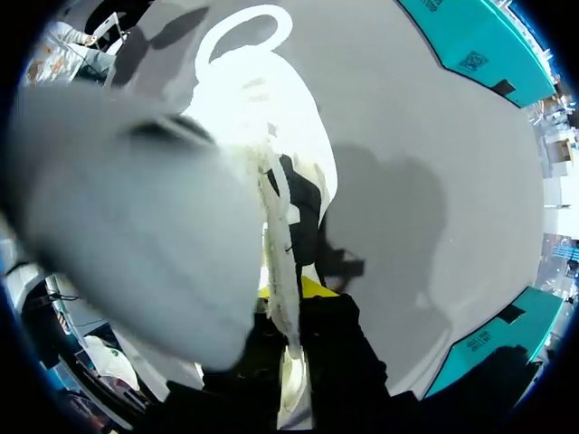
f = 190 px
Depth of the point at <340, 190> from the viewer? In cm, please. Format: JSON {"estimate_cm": 16.1}
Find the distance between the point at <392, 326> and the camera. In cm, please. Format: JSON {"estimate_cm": 15.9}
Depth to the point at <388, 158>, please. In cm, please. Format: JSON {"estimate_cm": 15.8}
